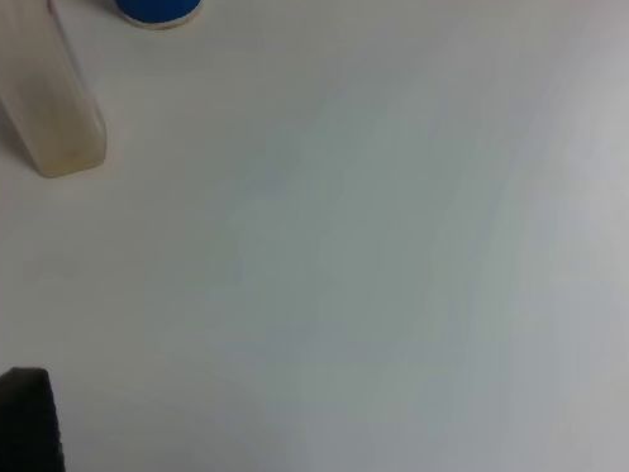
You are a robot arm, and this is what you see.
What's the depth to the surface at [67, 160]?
42.4 cm
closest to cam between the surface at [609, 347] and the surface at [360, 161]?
The surface at [609, 347]
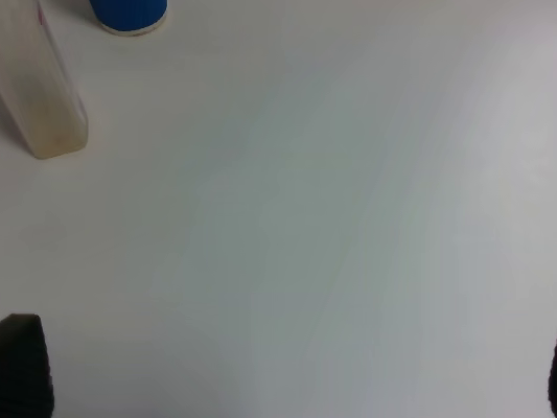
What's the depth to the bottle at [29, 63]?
35.7 cm
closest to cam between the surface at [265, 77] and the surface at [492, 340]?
The surface at [492, 340]
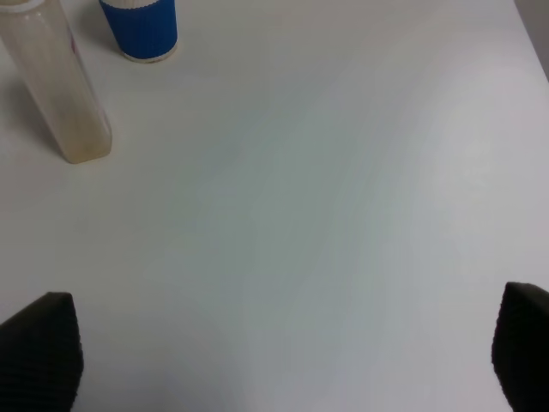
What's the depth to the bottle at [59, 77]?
34.9 cm
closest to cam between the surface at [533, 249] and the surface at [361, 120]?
The surface at [533, 249]
